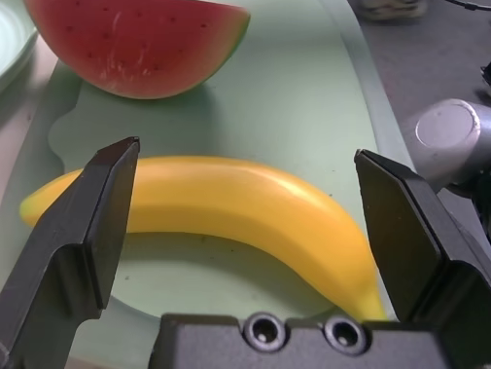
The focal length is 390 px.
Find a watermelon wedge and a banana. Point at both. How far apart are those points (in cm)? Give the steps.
Watermelon wedge: at (141, 45), depth ≈ 19.0 cm
Banana: at (253, 203), depth ≈ 15.0 cm
Offset across the image ≈ 8.8 cm
Depth offset = 19.0 − 15.0 = 4.0 cm
Straight-line distance = √(offset across the image² + depth offset²) = √(8.8² + 4.0²) = 9.7 cm
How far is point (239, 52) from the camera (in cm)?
27.3
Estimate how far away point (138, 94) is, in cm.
21.5
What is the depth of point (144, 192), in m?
0.16
